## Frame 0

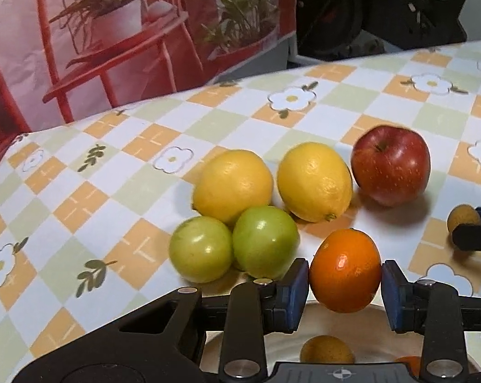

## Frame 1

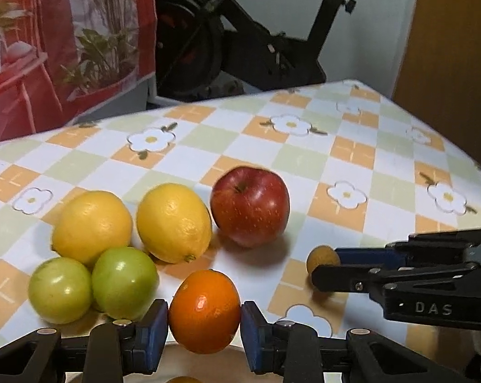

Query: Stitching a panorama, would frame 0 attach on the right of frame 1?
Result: No.
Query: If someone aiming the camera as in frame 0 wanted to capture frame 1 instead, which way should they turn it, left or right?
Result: Right.
